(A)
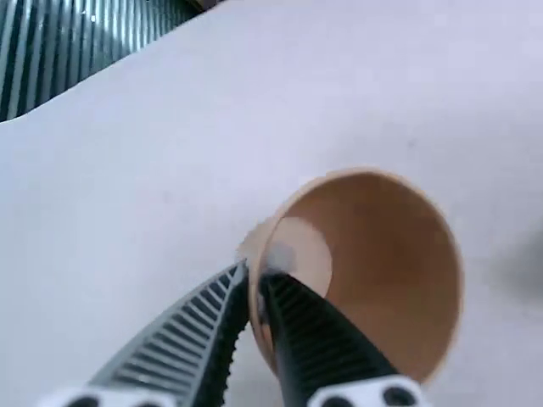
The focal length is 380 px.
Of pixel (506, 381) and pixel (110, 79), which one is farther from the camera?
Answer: pixel (110, 79)
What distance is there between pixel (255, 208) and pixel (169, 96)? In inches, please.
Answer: 5.7 inches
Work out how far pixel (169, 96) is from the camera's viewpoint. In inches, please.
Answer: 13.2 inches
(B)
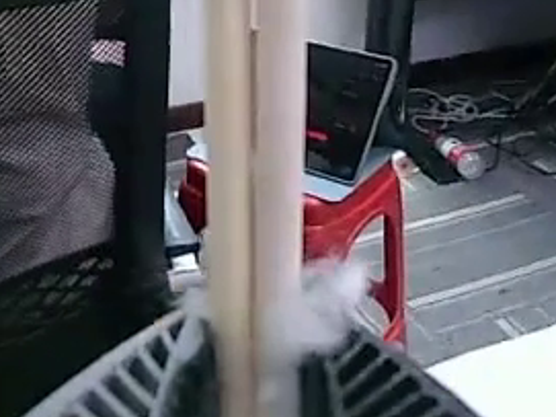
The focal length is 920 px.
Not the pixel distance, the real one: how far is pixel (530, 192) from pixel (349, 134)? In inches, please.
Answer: 40.9 inches
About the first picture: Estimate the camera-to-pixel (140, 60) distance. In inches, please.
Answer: 14.5 inches
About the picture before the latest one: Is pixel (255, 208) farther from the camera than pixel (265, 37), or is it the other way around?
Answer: pixel (265, 37)
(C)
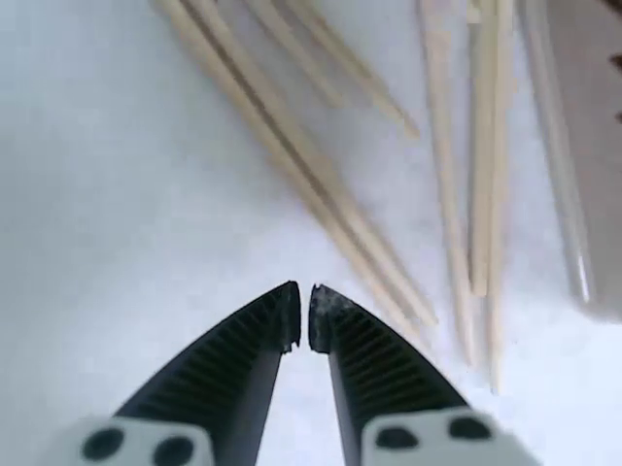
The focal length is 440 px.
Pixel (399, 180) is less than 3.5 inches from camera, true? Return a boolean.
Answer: false
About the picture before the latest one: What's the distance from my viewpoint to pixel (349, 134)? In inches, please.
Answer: 54.6 inches
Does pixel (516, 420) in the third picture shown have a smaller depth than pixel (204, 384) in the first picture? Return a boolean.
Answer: false
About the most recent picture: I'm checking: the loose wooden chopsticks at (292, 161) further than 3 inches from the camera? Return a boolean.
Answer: true
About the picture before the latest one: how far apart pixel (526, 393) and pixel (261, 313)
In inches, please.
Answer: 17.3 inches
